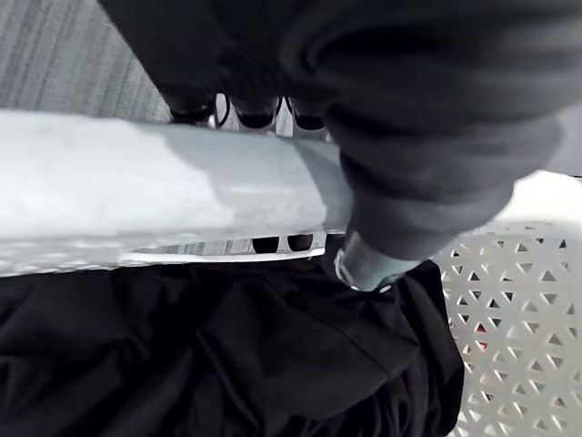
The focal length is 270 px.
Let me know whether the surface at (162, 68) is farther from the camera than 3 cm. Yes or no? yes
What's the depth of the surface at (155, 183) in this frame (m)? Seen from the camera, the surface at (155, 183) lies at a depth of 0.059 m.
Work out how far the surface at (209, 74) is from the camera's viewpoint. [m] The camera sees the surface at (209, 74) at a depth of 0.064 m.
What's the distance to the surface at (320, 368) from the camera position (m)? The estimated depth of the surface at (320, 368) from the camera is 0.147 m.
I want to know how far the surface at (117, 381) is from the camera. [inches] The distance from the camera to the surface at (117, 381) is 5.3 in.
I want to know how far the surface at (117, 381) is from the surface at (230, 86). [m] The distance from the surface at (117, 381) to the surface at (230, 86) is 0.147 m.
